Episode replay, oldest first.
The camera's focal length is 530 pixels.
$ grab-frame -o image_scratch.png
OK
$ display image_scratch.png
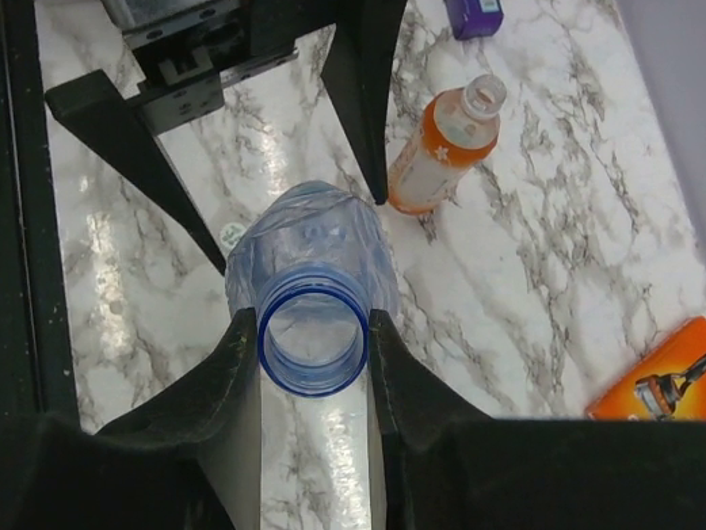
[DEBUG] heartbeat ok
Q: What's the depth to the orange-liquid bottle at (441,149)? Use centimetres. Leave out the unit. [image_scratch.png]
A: 42.4
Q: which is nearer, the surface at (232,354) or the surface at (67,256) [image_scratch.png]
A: surface at (232,354)
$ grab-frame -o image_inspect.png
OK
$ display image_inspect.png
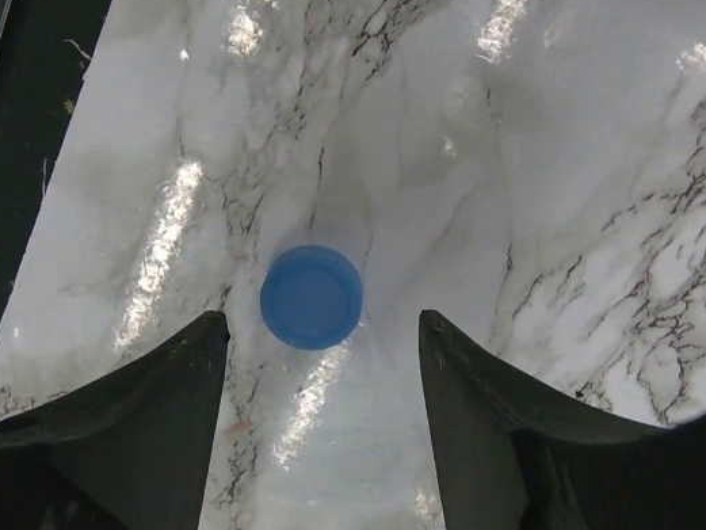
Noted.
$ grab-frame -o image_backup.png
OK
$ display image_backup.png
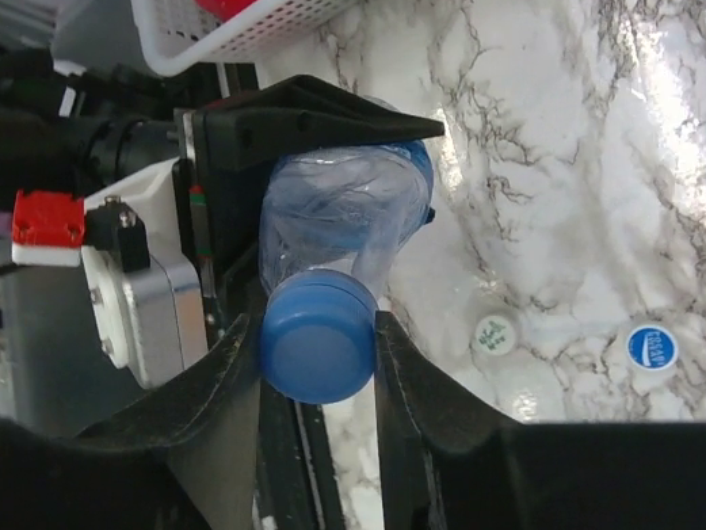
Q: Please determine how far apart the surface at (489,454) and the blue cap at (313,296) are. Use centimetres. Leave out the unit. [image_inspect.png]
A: 9.6
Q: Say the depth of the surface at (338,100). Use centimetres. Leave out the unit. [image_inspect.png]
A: 15.9
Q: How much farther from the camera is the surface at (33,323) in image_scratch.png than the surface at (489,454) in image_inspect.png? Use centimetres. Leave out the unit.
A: 43.4
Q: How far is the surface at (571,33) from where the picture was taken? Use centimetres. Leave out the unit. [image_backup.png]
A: 36.3
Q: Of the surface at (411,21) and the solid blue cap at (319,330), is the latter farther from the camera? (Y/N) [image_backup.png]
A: N.
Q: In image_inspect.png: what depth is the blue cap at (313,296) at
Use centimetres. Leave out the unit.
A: 16.5
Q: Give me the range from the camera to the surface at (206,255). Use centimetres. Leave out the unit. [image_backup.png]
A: 21.7
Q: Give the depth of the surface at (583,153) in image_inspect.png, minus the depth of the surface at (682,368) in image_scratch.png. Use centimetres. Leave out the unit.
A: -41.7
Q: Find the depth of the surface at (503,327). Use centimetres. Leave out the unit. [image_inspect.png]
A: 18.0
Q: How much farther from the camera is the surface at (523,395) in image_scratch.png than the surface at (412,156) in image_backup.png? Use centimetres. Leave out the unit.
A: 31.7
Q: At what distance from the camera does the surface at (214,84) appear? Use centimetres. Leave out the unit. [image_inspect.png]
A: 15.8
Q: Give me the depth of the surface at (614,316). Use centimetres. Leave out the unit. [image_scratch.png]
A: 60.1
